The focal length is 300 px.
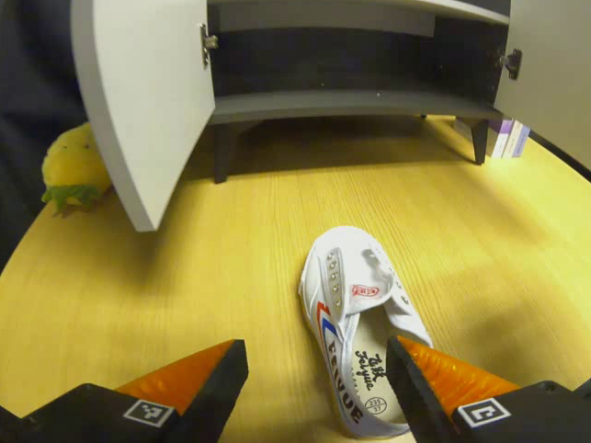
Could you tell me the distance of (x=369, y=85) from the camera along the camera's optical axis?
0.432 meters

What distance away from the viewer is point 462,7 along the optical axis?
24.8 cm

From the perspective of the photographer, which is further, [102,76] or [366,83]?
[366,83]

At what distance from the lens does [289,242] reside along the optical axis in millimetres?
328

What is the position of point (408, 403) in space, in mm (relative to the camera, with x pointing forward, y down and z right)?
(96, 89, 46)

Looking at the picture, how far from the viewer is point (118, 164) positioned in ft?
0.428

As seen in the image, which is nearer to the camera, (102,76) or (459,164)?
(102,76)

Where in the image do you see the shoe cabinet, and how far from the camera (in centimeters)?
[354,39], 50.4 centimeters

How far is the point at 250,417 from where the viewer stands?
18.1cm

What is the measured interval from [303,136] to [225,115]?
22.4 centimetres

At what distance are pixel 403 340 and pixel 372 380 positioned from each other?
0.084 metres

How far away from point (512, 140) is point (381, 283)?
0.481m

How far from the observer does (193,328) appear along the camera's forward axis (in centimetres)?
24.6

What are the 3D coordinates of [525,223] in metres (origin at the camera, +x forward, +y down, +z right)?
(0.331, 0.009, 0.331)

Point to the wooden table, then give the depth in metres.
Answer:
[114,305], 0.259 metres

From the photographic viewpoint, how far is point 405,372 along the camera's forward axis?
10.8 cm

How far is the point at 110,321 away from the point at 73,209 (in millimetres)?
269

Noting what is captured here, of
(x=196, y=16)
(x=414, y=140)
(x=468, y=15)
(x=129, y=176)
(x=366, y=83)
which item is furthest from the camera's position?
(x=414, y=140)

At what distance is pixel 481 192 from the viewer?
0.389m
